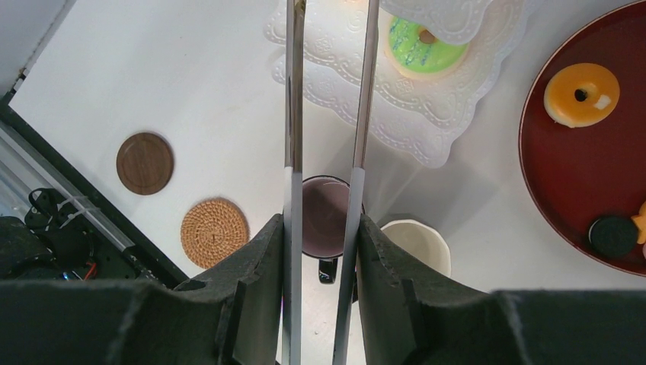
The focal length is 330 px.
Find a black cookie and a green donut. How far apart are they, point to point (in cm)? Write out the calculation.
Black cookie: at (612, 236), depth ≈ 36.6 cm
Green donut: at (422, 47), depth ≈ 25.9 cm
Offset in the image plane ≈ 29.8 cm
Depth offset = 36.6 - 25.9 = 10.7 cm
Total distance = √(offset in the image plane² + depth offset²) = √(29.8² + 10.7²) = 31.7 cm
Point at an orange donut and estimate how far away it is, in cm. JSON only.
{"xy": [582, 93], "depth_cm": 36.0}
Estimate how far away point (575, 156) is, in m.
0.381
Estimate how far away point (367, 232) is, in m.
0.117
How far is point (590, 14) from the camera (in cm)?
37.7
